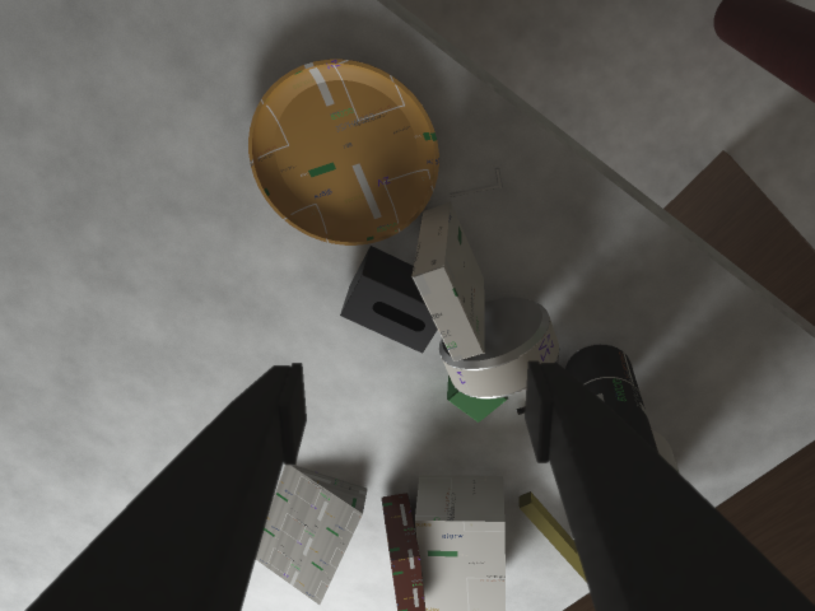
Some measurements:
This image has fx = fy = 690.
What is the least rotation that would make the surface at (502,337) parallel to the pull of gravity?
0 deg
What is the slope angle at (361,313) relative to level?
0 deg
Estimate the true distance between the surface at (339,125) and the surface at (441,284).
0.14 metres
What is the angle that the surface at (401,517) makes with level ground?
90 deg
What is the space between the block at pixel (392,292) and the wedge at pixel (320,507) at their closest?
0.20 metres
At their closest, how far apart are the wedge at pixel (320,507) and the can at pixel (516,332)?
0.19 metres
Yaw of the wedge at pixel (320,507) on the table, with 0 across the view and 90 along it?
71 deg
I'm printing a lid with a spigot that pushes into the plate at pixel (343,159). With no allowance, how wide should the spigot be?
0.13 metres
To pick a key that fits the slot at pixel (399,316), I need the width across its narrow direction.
0.01 metres
